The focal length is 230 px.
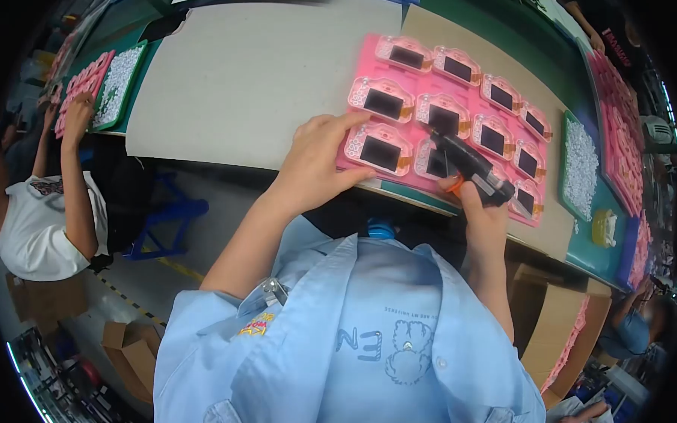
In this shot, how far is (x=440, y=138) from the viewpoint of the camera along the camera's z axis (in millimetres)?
223

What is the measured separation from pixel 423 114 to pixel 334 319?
26.9 cm

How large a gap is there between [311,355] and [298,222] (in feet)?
1.095

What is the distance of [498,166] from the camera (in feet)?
0.908

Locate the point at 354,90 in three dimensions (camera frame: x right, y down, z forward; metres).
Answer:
(0.021, -0.158, 0.273)

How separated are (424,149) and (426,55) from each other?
0.159m

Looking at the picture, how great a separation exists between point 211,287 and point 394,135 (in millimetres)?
327

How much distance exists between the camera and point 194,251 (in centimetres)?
109.8

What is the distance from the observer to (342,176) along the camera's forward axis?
262 mm

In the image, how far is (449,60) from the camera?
0.274m

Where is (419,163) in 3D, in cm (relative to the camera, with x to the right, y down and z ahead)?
(10.3, -6.3, 28.1)

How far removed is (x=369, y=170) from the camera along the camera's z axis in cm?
27.3

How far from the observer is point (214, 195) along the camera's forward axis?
1.032m

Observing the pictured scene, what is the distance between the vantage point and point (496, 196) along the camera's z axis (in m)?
0.202

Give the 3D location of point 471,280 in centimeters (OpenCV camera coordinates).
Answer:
(18.9, 9.5, 27.7)

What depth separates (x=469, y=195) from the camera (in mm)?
215
